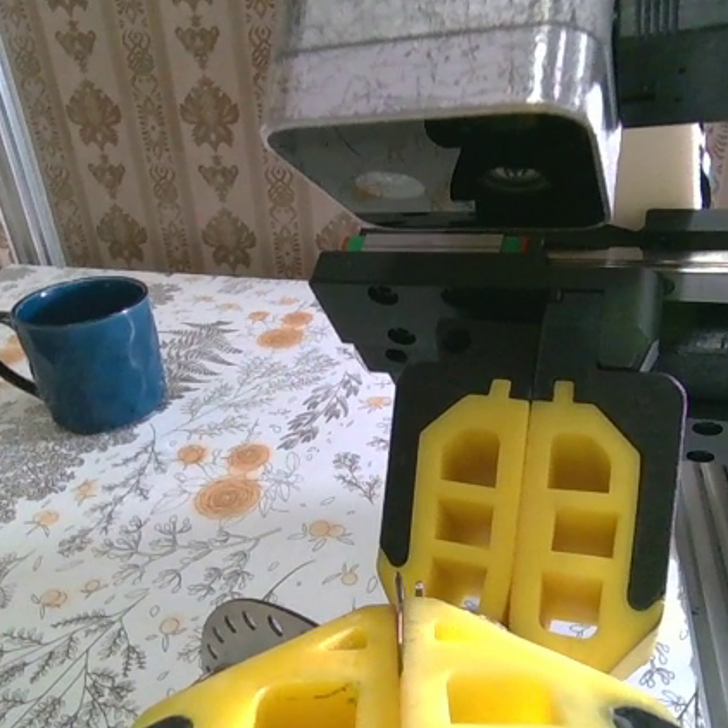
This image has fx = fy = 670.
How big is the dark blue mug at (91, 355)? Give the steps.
True size: about 11.5 cm
Edges: (5, 377), (157, 339)
Apparent size = sqrt((157 - 5)^2 + (377 - 339)^2) = 157 px
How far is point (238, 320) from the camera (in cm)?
62.9
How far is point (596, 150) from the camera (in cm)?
7.9
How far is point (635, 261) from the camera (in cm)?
13.0
